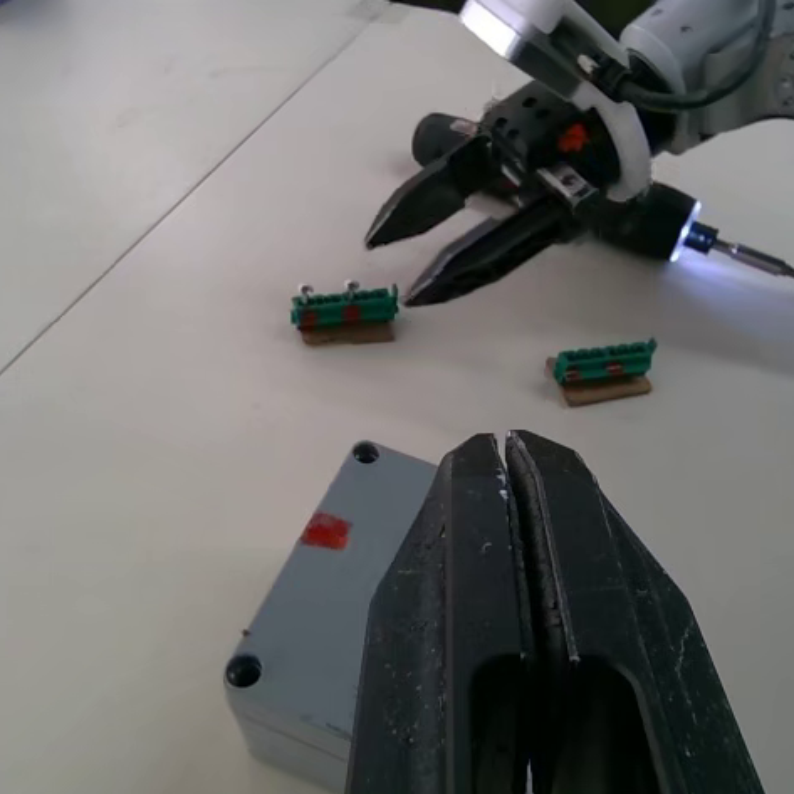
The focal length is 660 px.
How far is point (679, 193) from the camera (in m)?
0.36
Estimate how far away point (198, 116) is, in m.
0.42
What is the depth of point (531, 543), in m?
0.07
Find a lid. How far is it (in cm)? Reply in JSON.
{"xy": [324, 579], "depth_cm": 16.6}
